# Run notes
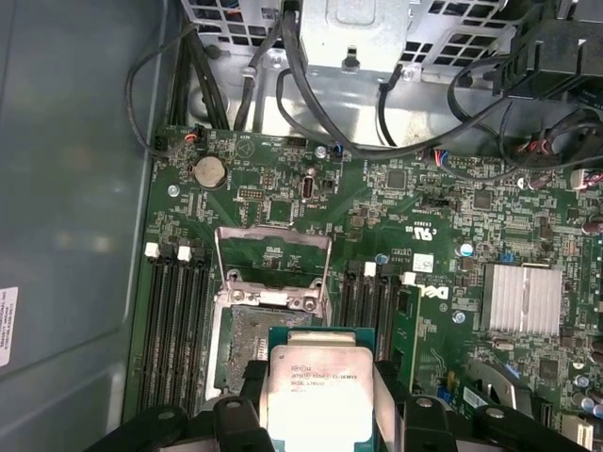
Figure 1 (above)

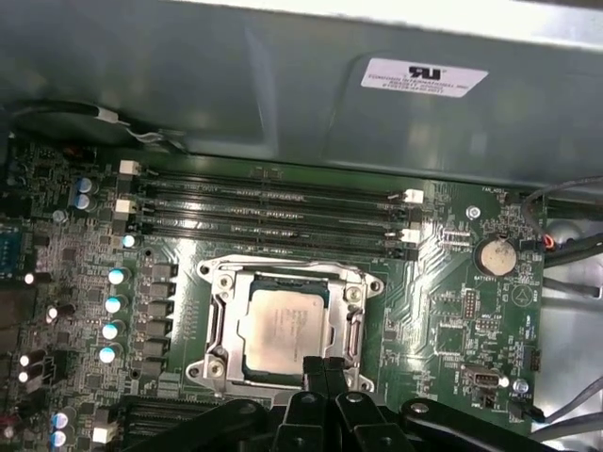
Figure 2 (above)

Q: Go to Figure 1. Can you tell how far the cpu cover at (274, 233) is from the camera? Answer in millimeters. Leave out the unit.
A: 242
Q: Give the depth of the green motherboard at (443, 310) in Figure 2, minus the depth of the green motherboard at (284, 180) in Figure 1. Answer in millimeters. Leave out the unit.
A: -40
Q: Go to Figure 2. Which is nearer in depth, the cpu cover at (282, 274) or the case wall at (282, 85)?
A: case wall
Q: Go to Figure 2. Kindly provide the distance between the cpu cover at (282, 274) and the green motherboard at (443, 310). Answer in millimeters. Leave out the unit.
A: 92
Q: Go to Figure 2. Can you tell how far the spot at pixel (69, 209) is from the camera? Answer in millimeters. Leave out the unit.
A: 203
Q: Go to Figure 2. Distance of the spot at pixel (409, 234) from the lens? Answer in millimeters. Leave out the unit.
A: 192
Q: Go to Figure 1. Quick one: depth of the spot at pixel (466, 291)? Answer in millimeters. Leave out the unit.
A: 243
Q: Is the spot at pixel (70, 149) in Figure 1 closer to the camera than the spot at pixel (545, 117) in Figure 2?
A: No
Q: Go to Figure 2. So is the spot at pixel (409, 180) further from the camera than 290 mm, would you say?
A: No
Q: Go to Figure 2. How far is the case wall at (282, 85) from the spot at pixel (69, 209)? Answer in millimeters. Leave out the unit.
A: 154
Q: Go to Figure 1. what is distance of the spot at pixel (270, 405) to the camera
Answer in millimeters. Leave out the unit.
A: 154
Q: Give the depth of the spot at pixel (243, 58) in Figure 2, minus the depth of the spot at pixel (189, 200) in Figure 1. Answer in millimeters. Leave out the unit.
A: -147
